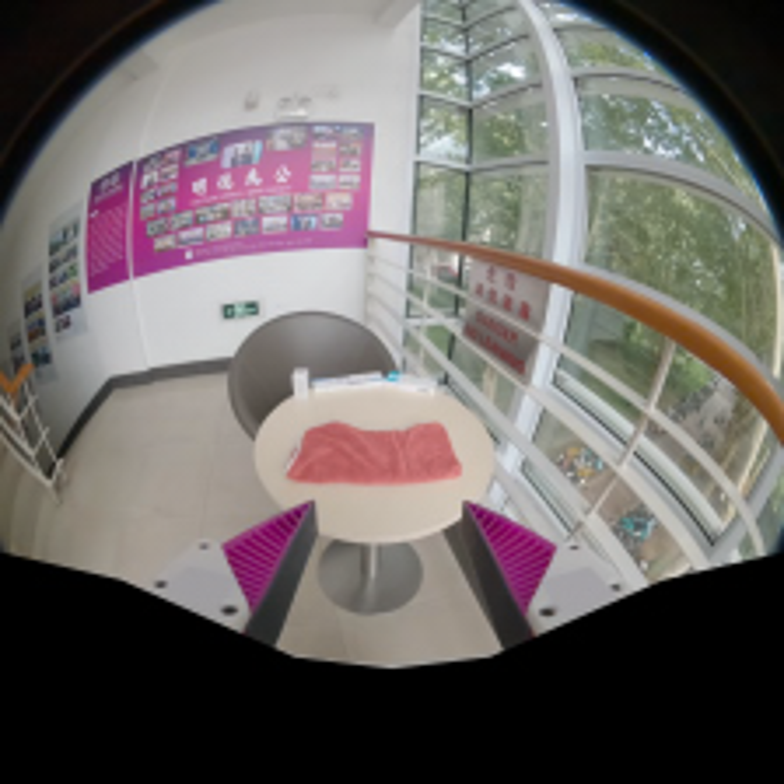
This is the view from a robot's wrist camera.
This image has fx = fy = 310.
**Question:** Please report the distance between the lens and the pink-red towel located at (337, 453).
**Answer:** Close to 0.667 m.

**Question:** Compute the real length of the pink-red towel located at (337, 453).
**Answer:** It's about 0.358 m long.

